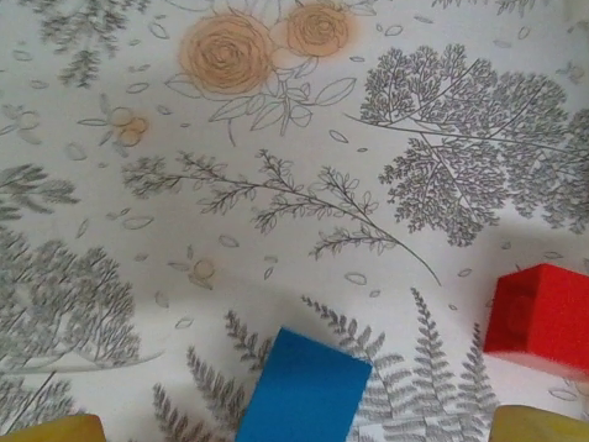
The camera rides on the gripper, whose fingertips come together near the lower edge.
Q: Check whether the blue lego @ (x=296, y=424) sits less than 4 inches away from the jaw tips.
a) No
b) Yes
A: b) Yes
